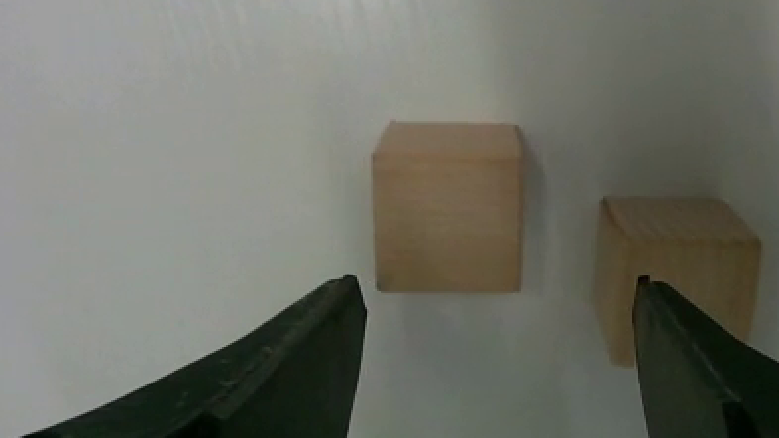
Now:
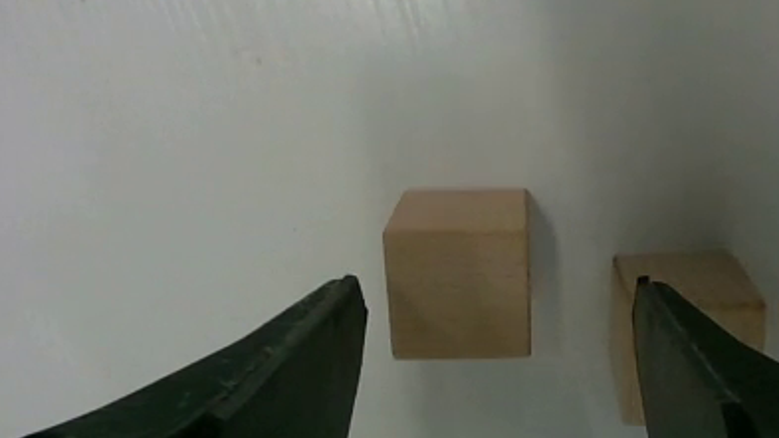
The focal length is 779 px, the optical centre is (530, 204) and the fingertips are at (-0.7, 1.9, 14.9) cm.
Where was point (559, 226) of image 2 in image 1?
[550, 164]
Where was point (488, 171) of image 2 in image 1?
[478, 107]
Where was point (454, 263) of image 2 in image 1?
[441, 198]
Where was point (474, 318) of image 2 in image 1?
[461, 251]
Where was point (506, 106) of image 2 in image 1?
[499, 38]
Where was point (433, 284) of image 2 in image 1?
[419, 218]
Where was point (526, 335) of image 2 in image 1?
[515, 273]
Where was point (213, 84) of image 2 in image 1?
out of view
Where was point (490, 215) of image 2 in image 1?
[480, 149]
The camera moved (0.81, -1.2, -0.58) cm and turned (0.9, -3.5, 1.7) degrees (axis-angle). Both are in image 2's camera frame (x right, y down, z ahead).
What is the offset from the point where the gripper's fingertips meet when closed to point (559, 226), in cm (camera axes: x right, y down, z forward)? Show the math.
Match in image 1: (550, 164)
Lens distortion: small
Without the rotation = (550, 164) rotated by (-0.9, 3.5, -1.7) degrees = (597, 175)
Shift in y = 175 − 226 = -51 px
Pixels from centre = 175 − 204 = -29 px
Depth = (focal length × move down − pixels from centre × move ahead) ÷ shift = (779 × (-1.2) − (-29) × (-0.58)) ÷ (-51) = (-934.8 − 16.82) ÷ (-51) = -951.62 ÷ (-51) = 18.7 cm
Right of the camera = (x − centre x) × depth ÷ focal length = (559 − 530) × 18.7 ÷ 779 = 0.7 cm
Down from the camera = (y − centre y) × depth ÷ focal length = (226 − 204) × 18.7 ÷ 779 = 0.5 cm
From the fingertips = (right, down, depth) − fingertips = (0.7, 0.5, 18.7) − (-0.7, 1.9, 14.9) = (1.4, -1.4, 3.8) cm
If I closed now, would that point be between the fingertips? no
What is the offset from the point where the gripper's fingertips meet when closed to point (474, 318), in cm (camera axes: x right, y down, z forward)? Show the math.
Match in image 1: (461, 251)
Lens distortion: small
Without the rotation = (461, 251) rotated by (-0.9, 3.5, -1.7) degrees = (510, 264)
Shift in y = 264 − 318 = -54 px
Pixels from centre = 264 − 204 = 60 px
Depth = (focal length × move down − pixels from centre × move ahead) ÷ shift = (779 × (-1.2) − 60 × (-0.58)) ÷ (-54) = (-934.8 − (-34.8)) ÷ (-54) = -900 ÷ (-54) = 16.7 cm
Right of the camera = (x − centre x) × depth ÷ focal length = (474 − 530) × 16.7 ÷ 779 = -1.2 cm
Down from the camera = (y − centre y) × depth ÷ focal length = (318 − 204) × 16.7 ÷ 779 = 2.4 cm
From the fingertips = (right, down, depth) − fingertips = (-1.2, 2.4, 16.7) − (-0.7, 1.9, 14.9) = (-0.5, 0.5, 1.8) cm
If I closed now, would that point be between the fingertips? maybe
